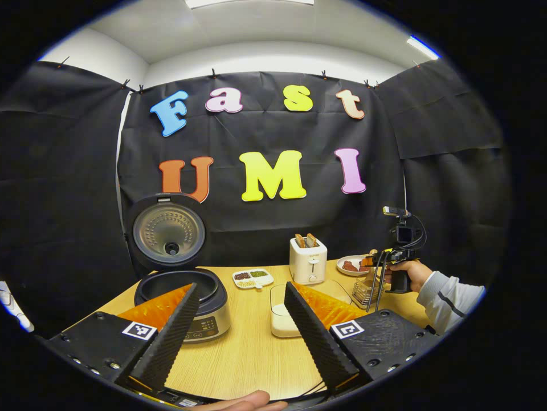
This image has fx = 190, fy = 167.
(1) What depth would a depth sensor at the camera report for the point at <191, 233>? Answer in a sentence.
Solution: Its depth is about 42.8 centimetres.
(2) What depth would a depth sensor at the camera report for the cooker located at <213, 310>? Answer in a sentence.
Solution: Its depth is about 27.8 centimetres.
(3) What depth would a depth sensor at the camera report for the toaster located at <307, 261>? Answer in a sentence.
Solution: Its depth is about 57.8 centimetres.
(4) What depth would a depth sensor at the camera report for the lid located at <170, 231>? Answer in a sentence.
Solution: Its depth is about 40.7 centimetres.
